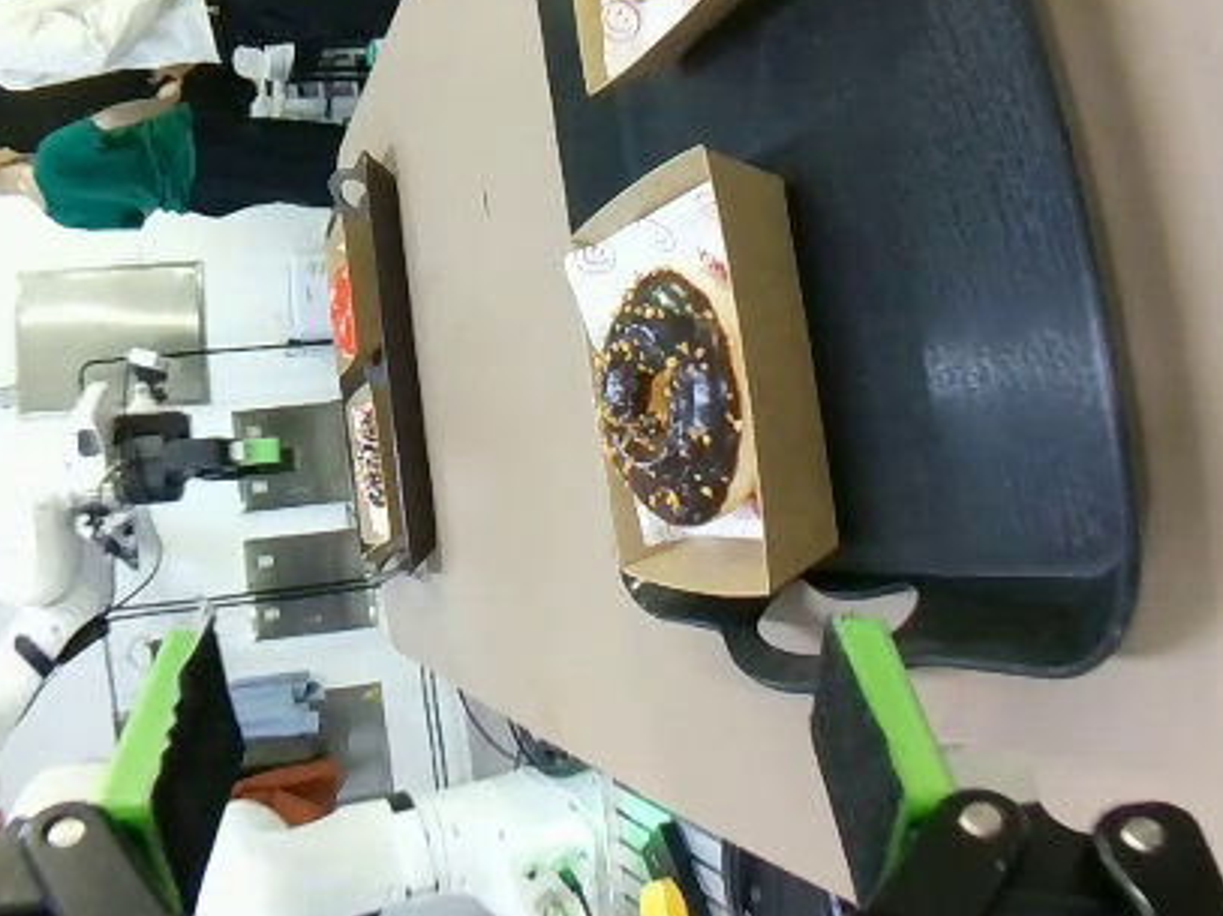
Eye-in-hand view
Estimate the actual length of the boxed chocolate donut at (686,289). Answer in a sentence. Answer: From one end to the other, the boxed chocolate donut at (686,289) is roughly 146mm.
